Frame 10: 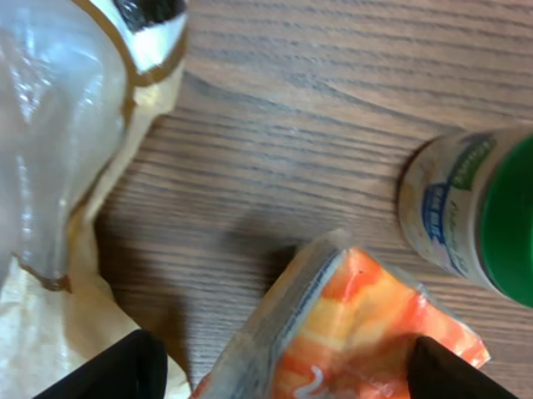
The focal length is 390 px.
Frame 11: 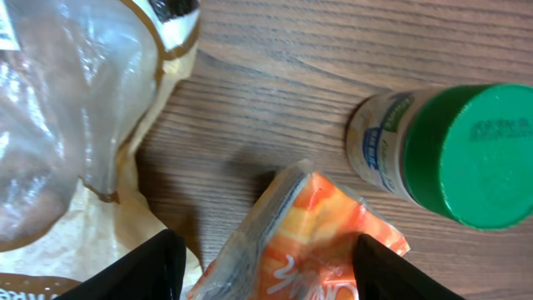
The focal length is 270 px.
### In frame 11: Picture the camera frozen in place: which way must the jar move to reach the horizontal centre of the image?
left

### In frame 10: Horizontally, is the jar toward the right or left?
right

